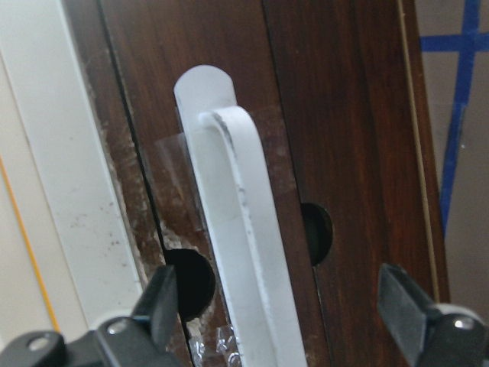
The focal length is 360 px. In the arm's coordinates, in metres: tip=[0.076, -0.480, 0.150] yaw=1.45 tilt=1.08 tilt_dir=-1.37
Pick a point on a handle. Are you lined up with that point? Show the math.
Handle: pixel (221, 134)
Where the gripper would land, going straight down: (276, 268)
Offset right in the picture ≈ -0.026 m
Offset up in the picture ≈ 0.057 m
Picture right, in the arm's axes = (cos(yaw), sin(yaw)) = (cos(1.45), sin(1.45)) = (0.121, 0.993)
Picture up, in the arm's axes = (-sin(yaw), cos(yaw)) = (-0.993, 0.121)
Move = offset right × picture right + offset up × picture up = -0.026 × (0.121, 0.993) + 0.057 × (-0.993, 0.121) = (-0.060, -0.019) m
Target = tip + move = (0.076, -0.480) + (-0.060, -0.019) = (0.016, -0.499) m
Distance to move = √((-0.060)² + (-0.019)²) = 0.063 m
Lined up (within 0.02 m)? 0.063 ≥ 0.02, so no
